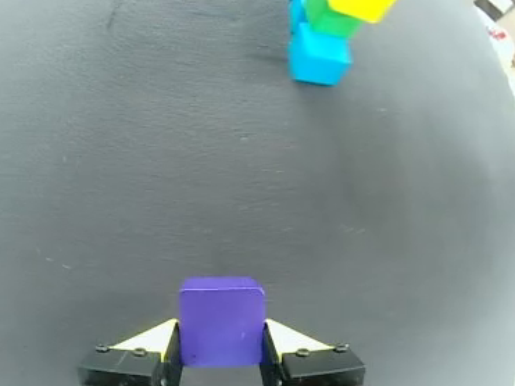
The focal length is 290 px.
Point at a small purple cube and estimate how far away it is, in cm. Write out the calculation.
Pixel: (222, 321)
Edges: (179, 322), (264, 322)
Size in pixels = 264 - 179 = 85 px
True size ≈ 3.1 cm
Distance = focal length × true size / size in pixels = 290 × 3.1 / 85 = 10.6 cm
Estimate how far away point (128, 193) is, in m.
0.163
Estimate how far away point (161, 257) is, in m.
0.161
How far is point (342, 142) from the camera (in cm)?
18.1
